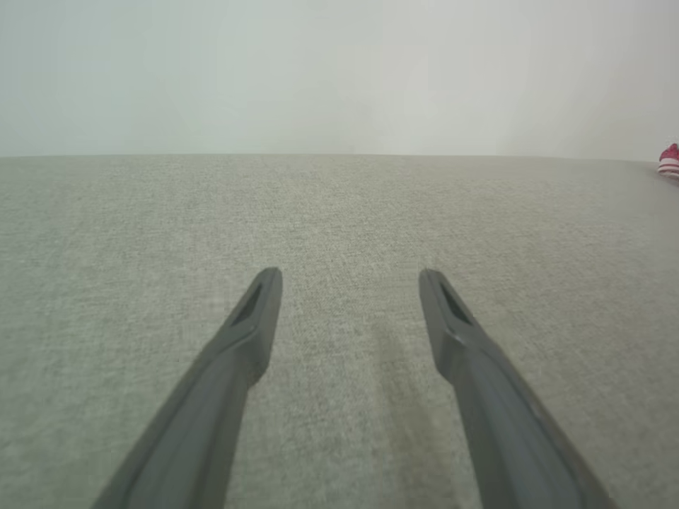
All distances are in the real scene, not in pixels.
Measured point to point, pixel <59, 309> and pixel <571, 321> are 0.202 m apart.
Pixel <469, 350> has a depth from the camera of 0.078 m.
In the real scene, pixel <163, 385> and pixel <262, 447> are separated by 0.036 m, point to point.
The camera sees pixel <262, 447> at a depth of 0.090 m.
